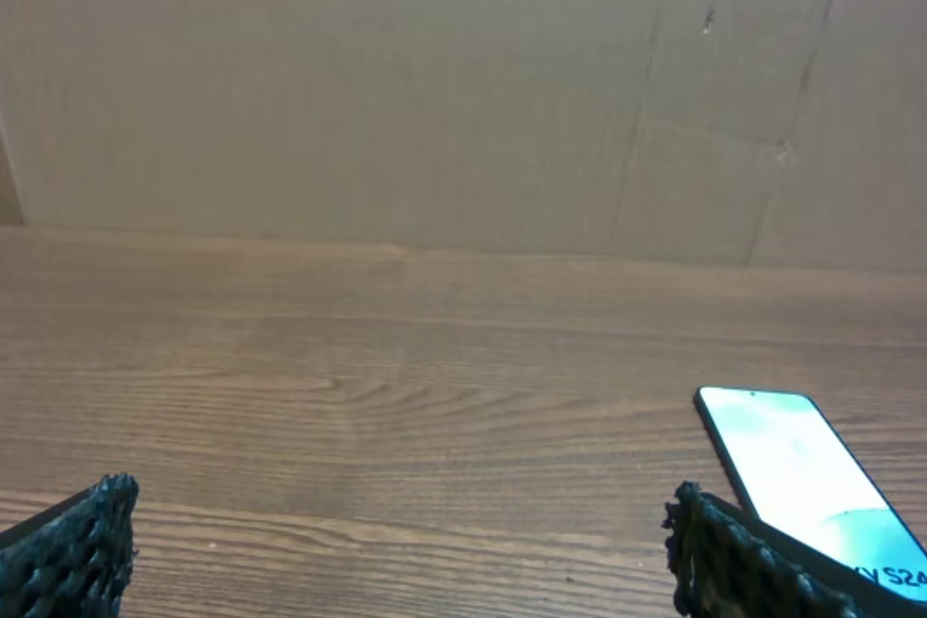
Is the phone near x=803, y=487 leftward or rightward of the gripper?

That's right.

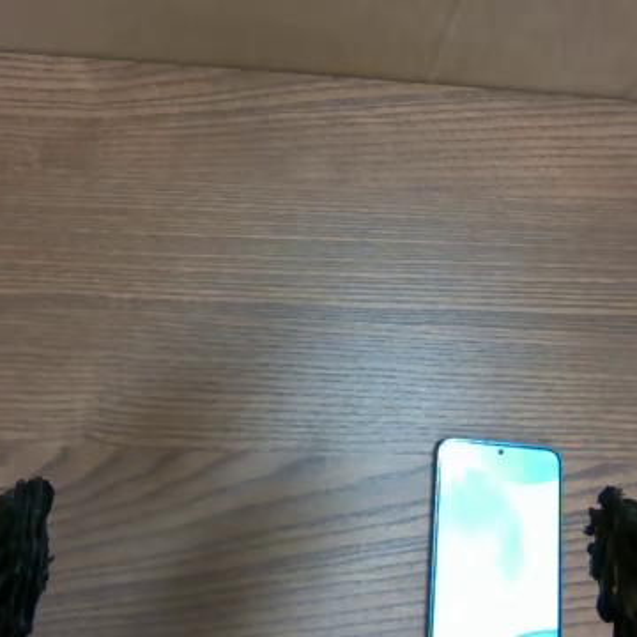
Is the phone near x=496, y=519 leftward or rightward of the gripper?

That's right.

